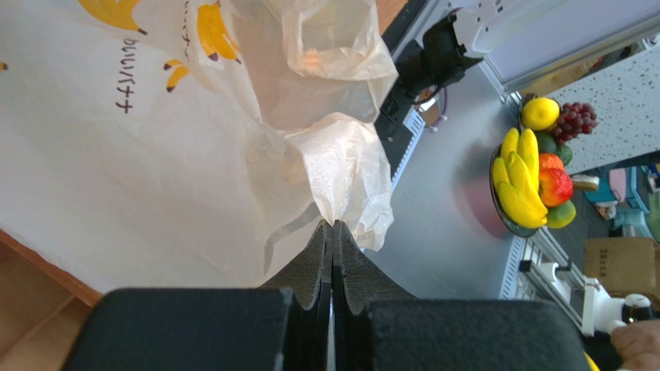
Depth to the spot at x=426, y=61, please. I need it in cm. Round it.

54

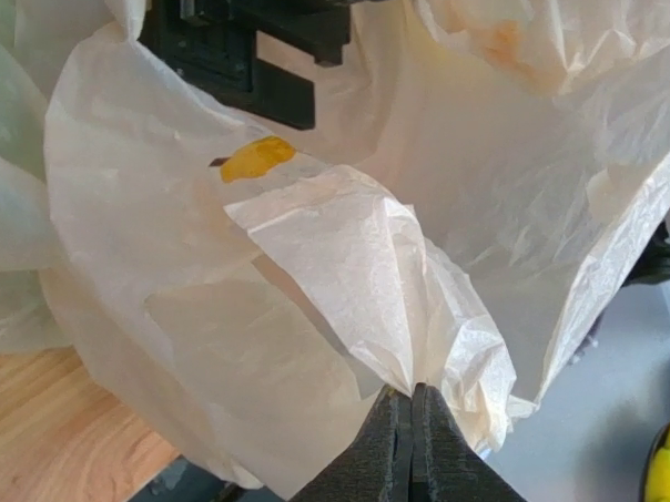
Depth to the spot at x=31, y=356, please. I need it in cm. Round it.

31

